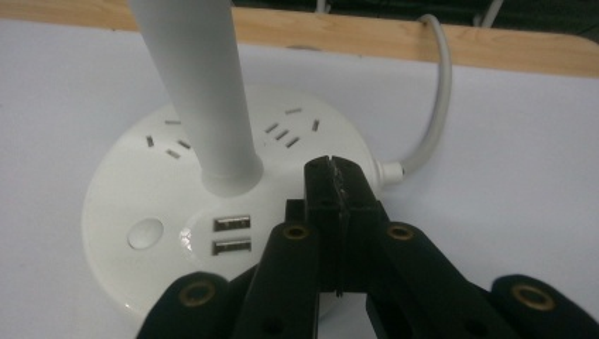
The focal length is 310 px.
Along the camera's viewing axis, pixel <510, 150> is 0.168 metres out.
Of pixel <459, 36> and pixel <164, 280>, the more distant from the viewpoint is pixel <459, 36>.
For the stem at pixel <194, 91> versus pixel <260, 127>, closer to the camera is the stem at pixel <194, 91>.
